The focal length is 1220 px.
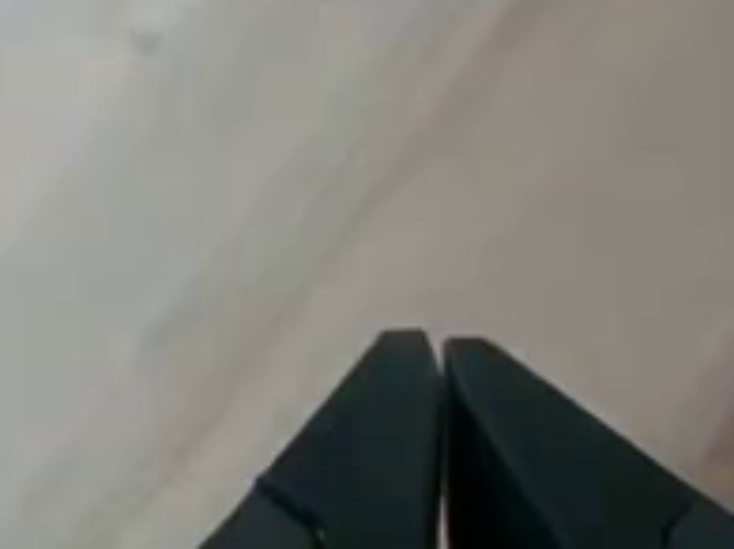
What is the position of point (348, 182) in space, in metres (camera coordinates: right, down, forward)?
(-0.004, -0.018, 0.239)

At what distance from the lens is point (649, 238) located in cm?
21.4

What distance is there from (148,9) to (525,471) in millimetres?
210

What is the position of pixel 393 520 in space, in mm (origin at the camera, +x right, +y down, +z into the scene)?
(1, 14, 71)

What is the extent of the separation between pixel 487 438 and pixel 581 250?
139 mm

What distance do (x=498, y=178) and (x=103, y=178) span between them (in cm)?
8.9

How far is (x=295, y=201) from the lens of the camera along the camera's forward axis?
0.795 ft

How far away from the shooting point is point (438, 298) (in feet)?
0.741

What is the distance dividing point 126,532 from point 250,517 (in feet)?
0.579

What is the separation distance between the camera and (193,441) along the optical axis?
0.238 metres

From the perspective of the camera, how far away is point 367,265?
23.3 cm

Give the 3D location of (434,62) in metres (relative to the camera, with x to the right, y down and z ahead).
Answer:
(0.013, -0.042, 0.237)

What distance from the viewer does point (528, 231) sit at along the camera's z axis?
0.730 feet

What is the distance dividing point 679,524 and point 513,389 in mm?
24

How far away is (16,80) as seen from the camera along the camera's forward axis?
0.278 meters

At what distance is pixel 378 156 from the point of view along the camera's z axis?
237 millimetres

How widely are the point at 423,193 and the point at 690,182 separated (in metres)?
0.049

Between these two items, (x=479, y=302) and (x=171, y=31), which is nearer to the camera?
(x=479, y=302)

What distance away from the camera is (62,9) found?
277mm
